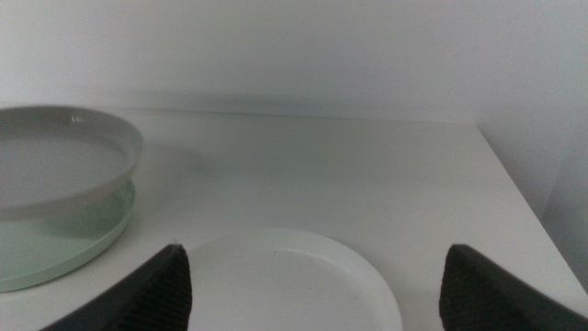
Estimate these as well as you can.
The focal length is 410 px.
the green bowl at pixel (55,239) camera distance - 374 mm
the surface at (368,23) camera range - 566 mm
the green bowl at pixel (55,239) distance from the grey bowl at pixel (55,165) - 70 mm
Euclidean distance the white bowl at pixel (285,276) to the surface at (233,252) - 50 mm
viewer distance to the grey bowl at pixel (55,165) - 395 mm
